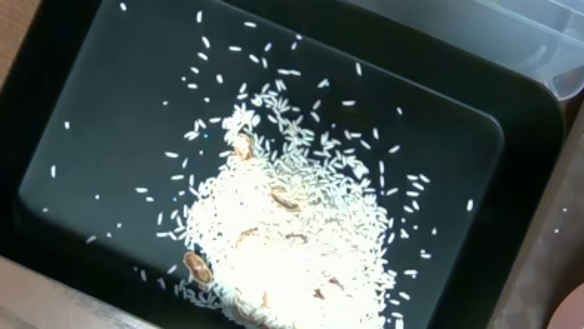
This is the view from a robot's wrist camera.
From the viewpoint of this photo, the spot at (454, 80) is 10.9in away.
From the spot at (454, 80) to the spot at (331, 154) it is 3.1in.
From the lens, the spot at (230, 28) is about 11.2in away.
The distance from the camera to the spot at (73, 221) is 10.5in.
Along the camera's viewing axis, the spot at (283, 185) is 10.9in out.
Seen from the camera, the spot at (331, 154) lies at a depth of 11.1in.
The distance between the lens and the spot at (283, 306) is 10.4in.
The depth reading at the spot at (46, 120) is 10.7in.
